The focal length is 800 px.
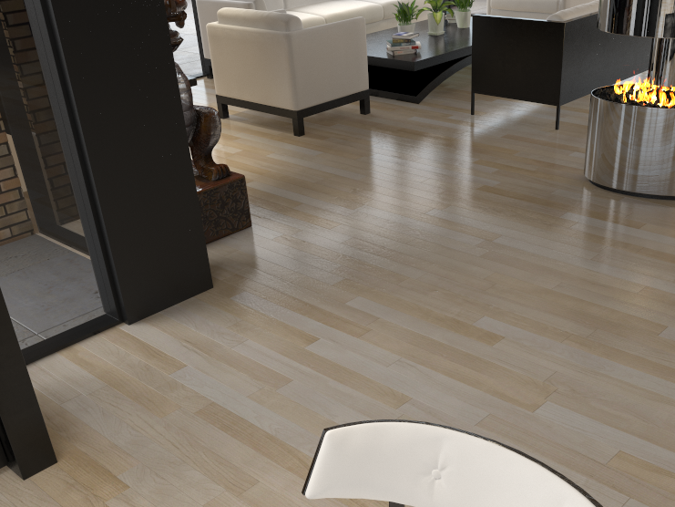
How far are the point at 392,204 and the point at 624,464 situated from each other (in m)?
2.64

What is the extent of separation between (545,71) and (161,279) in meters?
3.56

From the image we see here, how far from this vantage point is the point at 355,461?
5.80 feet

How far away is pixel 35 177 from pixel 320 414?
1523mm

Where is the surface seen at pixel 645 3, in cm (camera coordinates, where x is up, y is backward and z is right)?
(131, -441, 163)

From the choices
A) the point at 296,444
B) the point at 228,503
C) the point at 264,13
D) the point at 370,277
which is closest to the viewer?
the point at 228,503

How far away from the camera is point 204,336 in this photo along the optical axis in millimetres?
3611

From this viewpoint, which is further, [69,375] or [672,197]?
[672,197]

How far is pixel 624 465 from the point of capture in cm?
258

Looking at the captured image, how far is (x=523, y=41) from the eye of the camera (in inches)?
242

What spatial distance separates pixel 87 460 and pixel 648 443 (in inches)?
77.6

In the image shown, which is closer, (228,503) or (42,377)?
(228,503)

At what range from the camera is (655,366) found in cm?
312

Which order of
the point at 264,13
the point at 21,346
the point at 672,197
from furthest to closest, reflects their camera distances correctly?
the point at 264,13, the point at 672,197, the point at 21,346

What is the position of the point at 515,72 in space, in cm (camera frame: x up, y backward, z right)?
(135, -627, 135)

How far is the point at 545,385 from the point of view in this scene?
3052 mm

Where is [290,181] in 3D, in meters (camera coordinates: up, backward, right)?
(0.46, -5.46, -0.31)

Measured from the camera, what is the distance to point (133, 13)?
11.3ft

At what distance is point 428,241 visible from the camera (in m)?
4.41

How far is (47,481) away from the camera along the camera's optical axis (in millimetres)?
2742

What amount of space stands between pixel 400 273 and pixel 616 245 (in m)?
1.16

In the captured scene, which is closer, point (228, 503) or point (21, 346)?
point (228, 503)

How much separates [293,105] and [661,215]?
2.95 meters
